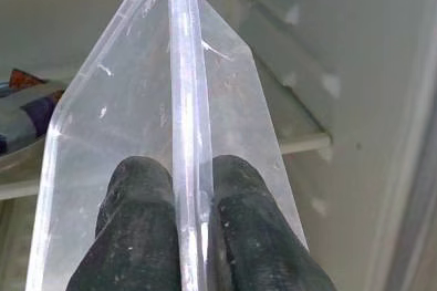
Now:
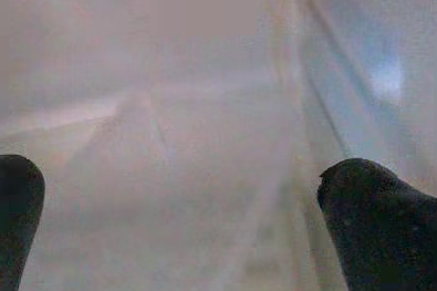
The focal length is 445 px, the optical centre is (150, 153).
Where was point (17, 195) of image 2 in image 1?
on the gripper
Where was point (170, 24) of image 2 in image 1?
hidden
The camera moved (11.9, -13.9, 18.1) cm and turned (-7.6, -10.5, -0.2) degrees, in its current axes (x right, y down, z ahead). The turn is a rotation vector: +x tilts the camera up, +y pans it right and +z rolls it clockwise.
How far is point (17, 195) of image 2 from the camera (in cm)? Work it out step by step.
In image 1: it moves with the camera, so can't triangulate
Estimated depth ~ 8.7 cm
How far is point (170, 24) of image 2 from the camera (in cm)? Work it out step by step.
In image 1: hidden, so can't triangulate
Estimated depth ~ 32.1 cm
